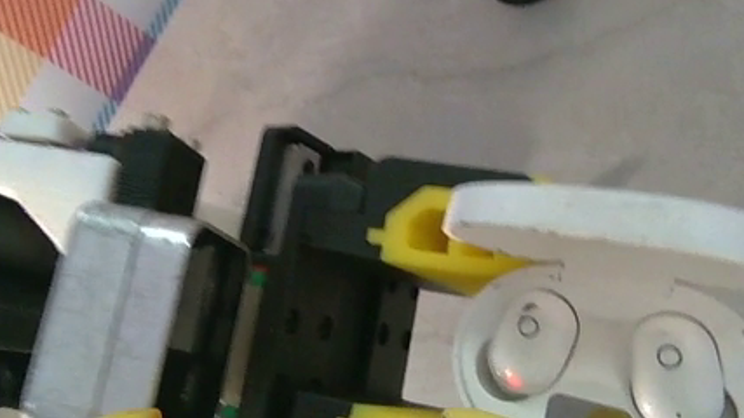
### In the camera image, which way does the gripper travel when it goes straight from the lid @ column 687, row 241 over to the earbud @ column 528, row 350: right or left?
left

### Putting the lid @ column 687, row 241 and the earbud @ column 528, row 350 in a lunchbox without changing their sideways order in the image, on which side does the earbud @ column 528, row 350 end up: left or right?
left

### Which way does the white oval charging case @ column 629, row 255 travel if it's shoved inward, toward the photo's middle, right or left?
left

